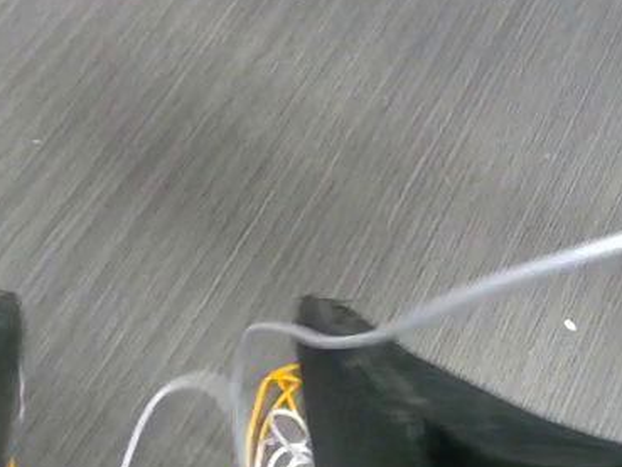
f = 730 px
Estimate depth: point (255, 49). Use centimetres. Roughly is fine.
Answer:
36 centimetres, roughly.
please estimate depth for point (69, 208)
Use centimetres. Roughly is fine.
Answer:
31 centimetres from the camera.
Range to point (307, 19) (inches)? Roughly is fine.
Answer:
The depth is 15 inches.
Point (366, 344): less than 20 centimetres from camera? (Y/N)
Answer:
Y
